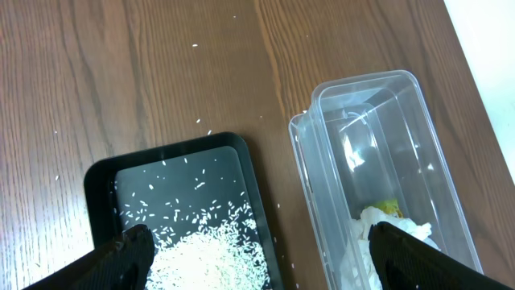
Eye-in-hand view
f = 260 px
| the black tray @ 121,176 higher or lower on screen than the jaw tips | Higher. |
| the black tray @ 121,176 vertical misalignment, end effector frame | 10.5 centimetres down. |
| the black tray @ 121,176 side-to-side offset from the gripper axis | 17.2 centimetres to the left. |
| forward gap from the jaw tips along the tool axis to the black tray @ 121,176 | 20.3 centimetres. |
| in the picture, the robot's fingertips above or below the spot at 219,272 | Above. |
